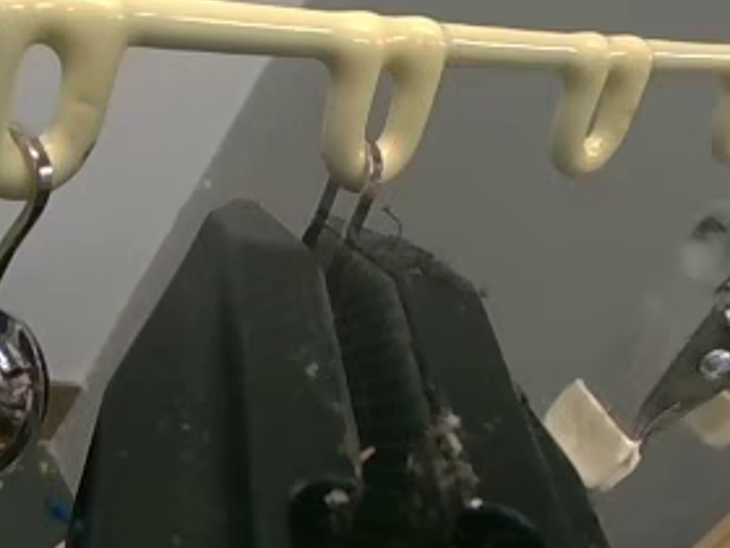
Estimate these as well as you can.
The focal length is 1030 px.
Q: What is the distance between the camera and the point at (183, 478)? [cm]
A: That's 6.4cm.
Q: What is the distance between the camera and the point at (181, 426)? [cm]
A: That's 6.7cm.
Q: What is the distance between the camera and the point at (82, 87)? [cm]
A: That's 9.2cm.
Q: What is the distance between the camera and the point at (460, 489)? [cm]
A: That's 7.0cm.
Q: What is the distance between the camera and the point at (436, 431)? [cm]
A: That's 7.3cm.
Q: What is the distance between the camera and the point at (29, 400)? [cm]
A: That's 10.1cm.
